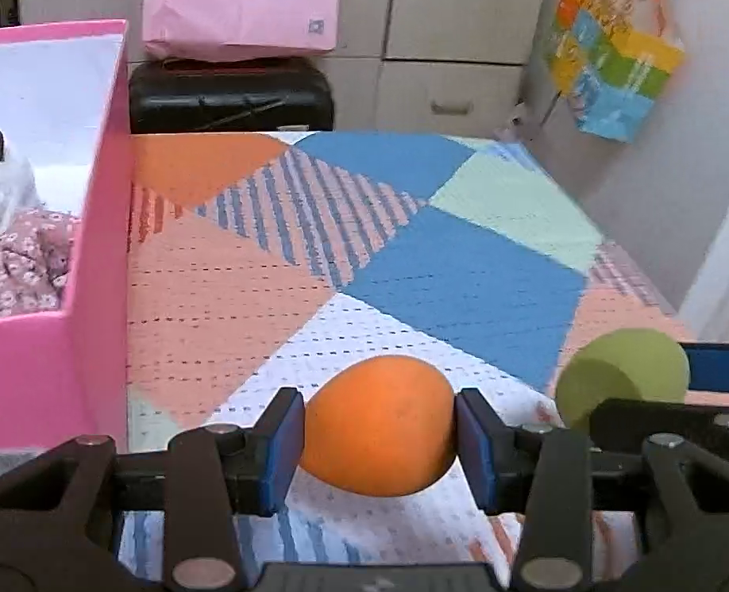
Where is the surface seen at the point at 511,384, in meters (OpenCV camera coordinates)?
(0.073, 0.044, 0.286)

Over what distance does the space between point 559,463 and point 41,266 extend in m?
0.213

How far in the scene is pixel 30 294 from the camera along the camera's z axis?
0.206 metres

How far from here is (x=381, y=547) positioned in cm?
21.0

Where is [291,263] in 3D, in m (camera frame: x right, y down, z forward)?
(-0.042, -0.019, 0.340)

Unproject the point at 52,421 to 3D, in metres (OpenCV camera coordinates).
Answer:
(-0.090, 0.037, 0.153)

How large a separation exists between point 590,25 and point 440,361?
0.787 meters

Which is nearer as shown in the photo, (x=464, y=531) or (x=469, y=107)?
(x=464, y=531)

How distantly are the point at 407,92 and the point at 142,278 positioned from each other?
0.983 metres

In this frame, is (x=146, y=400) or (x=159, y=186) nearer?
(x=146, y=400)

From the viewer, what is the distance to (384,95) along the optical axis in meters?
1.165

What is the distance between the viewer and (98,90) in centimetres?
35.0

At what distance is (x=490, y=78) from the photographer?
121.3 cm

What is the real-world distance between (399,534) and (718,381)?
0.135 meters

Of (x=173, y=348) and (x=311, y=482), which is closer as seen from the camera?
(x=311, y=482)

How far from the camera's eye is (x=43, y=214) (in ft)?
0.757

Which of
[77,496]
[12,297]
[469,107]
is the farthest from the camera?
[469,107]

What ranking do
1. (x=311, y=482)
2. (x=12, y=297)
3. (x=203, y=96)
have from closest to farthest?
(x=12, y=297) → (x=311, y=482) → (x=203, y=96)

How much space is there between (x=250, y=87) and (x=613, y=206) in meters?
0.661

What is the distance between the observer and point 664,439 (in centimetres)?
9.3

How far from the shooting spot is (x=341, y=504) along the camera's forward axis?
223 millimetres

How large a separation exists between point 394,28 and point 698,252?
0.699 meters

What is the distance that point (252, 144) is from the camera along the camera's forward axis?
447mm
